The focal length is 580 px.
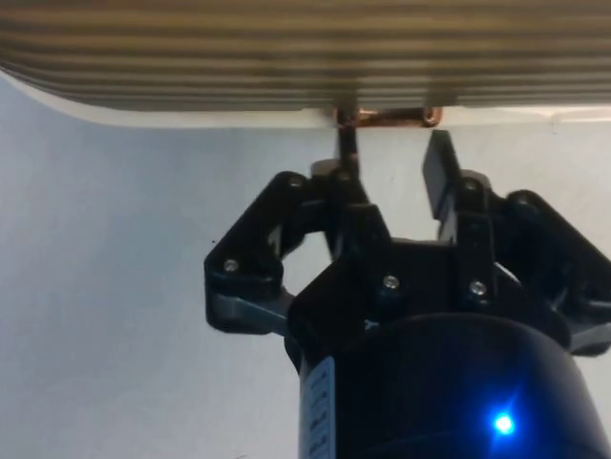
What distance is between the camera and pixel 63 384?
483 mm

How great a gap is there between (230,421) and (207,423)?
2.0cm

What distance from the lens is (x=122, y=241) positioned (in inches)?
16.89

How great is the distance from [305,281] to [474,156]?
6.04 inches

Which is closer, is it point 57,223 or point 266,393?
point 57,223

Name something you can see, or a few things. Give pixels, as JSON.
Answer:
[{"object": "small copper handle", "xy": [386, 117]}]

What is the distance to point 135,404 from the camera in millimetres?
493

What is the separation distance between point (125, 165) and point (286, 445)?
280 millimetres

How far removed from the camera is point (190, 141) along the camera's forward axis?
0.398 m

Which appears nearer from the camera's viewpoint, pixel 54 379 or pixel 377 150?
pixel 377 150

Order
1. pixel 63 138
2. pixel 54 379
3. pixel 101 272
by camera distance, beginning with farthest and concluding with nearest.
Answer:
pixel 54 379 > pixel 101 272 > pixel 63 138

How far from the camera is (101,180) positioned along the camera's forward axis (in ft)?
1.343

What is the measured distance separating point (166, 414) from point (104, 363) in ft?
0.229

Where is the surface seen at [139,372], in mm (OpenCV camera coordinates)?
(-137, 109, 479)

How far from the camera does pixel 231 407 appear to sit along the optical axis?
0.497 m

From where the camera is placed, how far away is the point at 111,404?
19.37 inches

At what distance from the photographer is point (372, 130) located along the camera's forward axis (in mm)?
396

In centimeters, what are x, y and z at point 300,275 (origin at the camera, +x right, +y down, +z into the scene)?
(-0.5, 2.8, 44.2)
